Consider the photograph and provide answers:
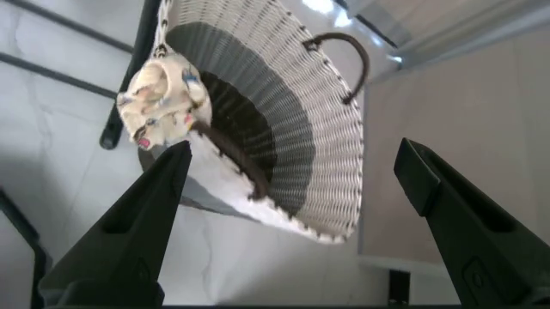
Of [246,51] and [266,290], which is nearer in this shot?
[246,51]

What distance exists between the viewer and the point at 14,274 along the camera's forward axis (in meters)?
0.572

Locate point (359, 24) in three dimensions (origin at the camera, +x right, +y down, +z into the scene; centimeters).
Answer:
(42.6, -65.0, 136.1)

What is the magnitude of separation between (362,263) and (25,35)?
50.25 inches

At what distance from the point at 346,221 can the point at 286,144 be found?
285 mm

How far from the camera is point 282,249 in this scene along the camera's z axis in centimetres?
92.4

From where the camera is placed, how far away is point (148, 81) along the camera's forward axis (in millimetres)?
278

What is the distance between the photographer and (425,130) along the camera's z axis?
3.422 ft

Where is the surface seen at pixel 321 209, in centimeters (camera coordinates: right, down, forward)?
(10.1, 10.9, 57.7)

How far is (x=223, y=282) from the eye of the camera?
2.629 feet

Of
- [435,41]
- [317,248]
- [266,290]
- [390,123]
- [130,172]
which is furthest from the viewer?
[435,41]

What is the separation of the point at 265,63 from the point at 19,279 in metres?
0.689

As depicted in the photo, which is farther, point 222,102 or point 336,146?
point 222,102

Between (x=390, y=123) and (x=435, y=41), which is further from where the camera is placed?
(x=435, y=41)

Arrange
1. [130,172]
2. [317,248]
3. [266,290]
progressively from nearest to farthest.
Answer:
[130,172], [266,290], [317,248]

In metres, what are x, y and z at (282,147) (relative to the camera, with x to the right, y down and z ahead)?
(0.025, -0.025, 0.748)

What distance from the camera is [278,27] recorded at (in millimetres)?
529

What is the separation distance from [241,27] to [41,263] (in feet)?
2.186

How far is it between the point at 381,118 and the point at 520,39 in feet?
1.680

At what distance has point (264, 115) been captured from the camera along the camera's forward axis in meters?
0.757

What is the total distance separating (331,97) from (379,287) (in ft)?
3.141

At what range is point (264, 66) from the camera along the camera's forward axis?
62.7 centimetres

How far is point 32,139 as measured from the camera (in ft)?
2.025
